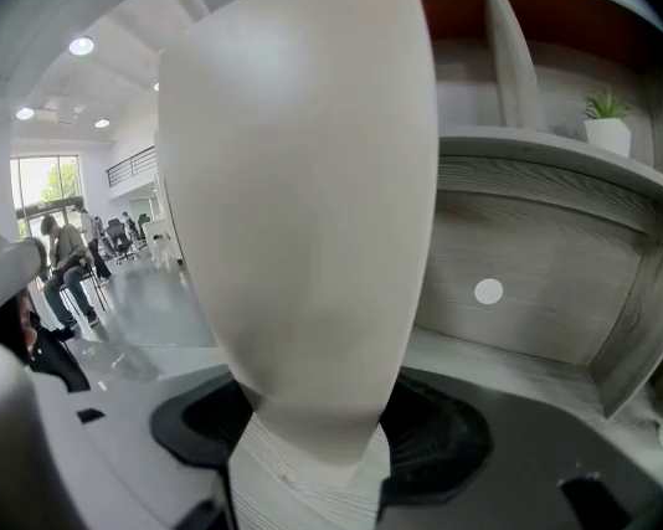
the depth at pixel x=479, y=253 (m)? 0.274 metres
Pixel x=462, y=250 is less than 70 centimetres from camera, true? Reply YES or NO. YES
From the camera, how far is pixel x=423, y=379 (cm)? 6.3 centimetres
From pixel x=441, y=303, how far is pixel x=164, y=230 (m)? 3.802 metres
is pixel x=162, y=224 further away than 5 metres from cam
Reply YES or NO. NO
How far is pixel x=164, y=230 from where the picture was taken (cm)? 249.3 centimetres
